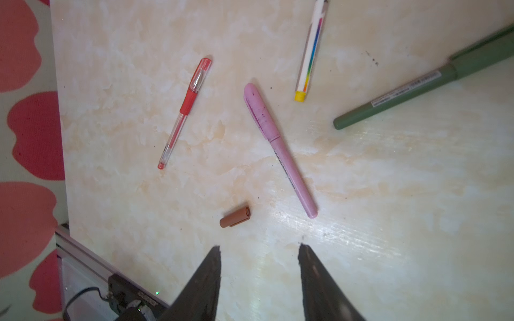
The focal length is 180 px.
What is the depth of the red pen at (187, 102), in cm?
22.5
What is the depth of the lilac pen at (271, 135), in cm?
16.6
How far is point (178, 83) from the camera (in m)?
0.225
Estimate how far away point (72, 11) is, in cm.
29.2
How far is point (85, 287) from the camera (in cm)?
39.3
